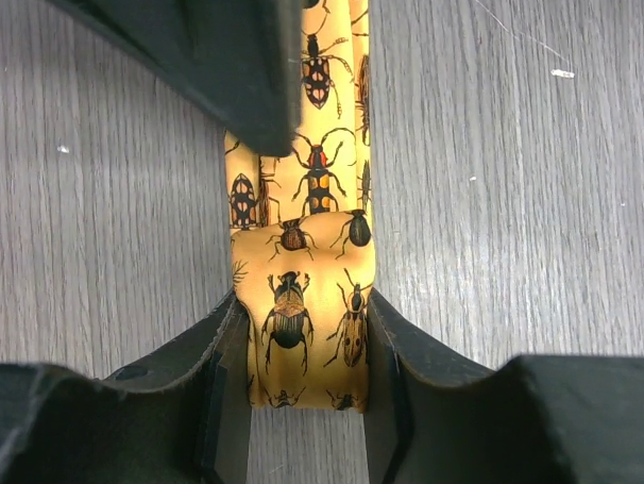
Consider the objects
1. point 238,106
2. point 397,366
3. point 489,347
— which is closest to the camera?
point 397,366

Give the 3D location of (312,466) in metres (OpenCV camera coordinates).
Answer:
(-0.003, 0.082, 0.151)

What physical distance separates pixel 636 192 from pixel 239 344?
6.13 inches

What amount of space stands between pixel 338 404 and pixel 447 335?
0.186 feet

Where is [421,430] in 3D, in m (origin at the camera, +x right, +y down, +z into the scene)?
(0.015, 0.028, 0.061)

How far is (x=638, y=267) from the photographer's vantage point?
0.16 meters

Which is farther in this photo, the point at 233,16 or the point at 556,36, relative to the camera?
the point at 556,36

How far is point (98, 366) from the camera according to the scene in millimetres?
153

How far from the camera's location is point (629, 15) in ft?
0.53

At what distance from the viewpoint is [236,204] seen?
12.7cm

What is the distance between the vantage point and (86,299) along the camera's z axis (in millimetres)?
154

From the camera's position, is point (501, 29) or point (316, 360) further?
point (501, 29)

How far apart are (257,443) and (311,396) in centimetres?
5.0

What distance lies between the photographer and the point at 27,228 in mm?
156

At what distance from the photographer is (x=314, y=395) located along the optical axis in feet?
0.39

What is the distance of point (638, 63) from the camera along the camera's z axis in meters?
0.16

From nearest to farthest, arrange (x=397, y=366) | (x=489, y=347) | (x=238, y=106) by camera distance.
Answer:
(x=397, y=366)
(x=238, y=106)
(x=489, y=347)

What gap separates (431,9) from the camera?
160 mm

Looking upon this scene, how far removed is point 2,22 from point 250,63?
13.2 cm

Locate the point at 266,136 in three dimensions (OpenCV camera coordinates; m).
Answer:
(-0.015, -0.028, 0.112)

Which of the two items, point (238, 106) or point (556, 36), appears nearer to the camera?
point (238, 106)

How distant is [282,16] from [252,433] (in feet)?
0.44

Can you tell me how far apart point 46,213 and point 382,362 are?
14.0 centimetres
